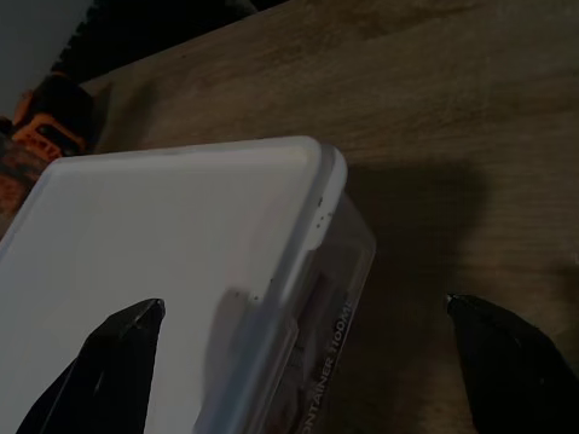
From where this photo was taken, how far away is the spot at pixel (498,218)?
About 8.3 in.
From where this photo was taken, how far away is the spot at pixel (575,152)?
About 8.1 in.
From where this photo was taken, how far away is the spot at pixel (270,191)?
About 7.1 in.
